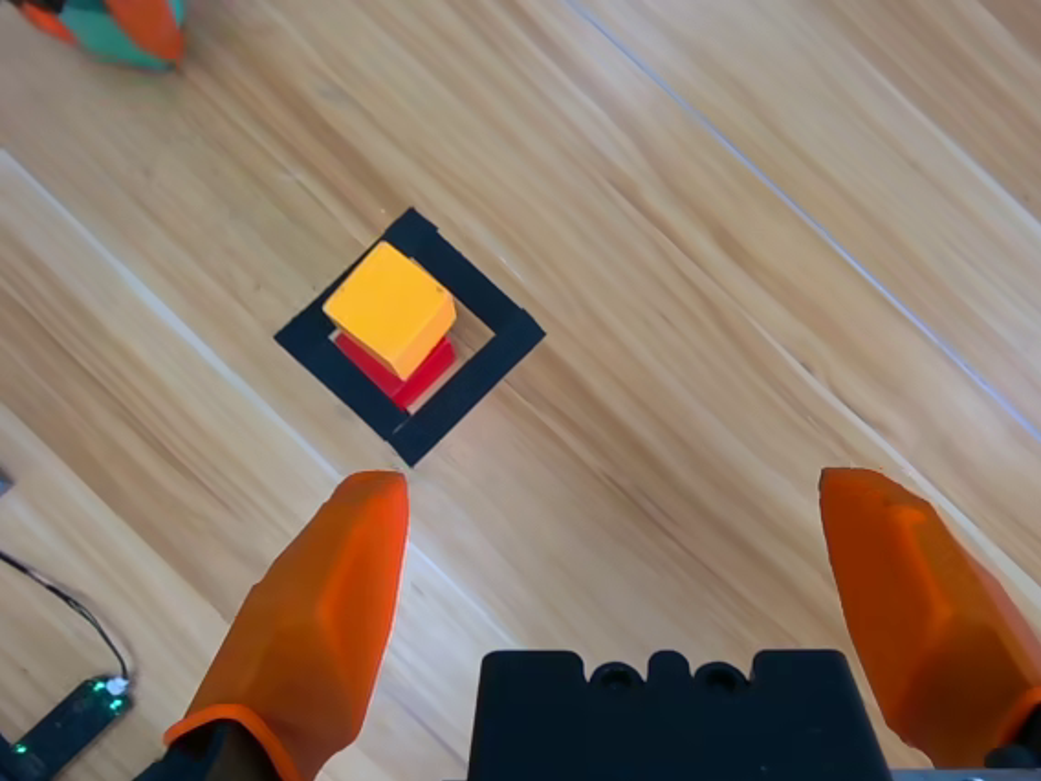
Is the yellow cube seen at 389,303 small enough across to fit a 67 mm opening?
yes

